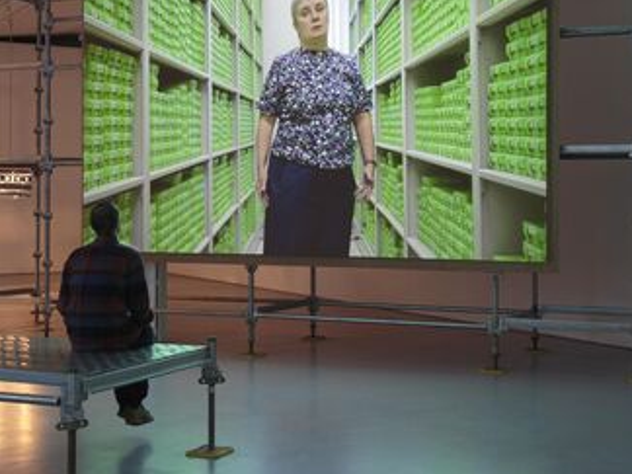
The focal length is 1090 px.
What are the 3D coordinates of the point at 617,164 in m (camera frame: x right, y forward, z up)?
(2.20, 7.78, 0.53)

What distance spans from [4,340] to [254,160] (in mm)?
3076

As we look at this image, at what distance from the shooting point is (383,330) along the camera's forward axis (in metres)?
9.26

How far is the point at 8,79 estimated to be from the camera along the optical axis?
16287 millimetres

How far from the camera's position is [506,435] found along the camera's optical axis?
4890 mm

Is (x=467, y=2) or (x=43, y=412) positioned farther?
(x=467, y=2)

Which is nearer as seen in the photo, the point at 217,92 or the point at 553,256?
the point at 553,256

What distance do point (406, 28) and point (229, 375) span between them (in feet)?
8.21

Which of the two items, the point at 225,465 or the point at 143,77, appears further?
the point at 143,77

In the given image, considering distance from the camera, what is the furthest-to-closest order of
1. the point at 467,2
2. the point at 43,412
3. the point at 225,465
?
the point at 467,2 → the point at 43,412 → the point at 225,465

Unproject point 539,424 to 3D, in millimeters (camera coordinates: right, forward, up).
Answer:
(1075, 5146, -902)

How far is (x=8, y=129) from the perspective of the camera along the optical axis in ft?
53.4

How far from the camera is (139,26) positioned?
8026 millimetres

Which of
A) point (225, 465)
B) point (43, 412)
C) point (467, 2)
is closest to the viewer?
point (225, 465)

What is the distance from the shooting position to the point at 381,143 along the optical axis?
7252 millimetres

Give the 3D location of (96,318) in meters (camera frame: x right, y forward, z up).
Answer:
(-0.90, 4.66, -0.34)

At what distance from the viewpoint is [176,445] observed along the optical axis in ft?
15.7

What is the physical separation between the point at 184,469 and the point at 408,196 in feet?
10.5

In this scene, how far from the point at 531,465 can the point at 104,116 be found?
4894mm

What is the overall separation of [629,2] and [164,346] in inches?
181

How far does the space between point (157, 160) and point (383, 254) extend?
6.12ft

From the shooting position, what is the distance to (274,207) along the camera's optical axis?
7623 mm

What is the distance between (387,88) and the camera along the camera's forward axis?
7206 mm
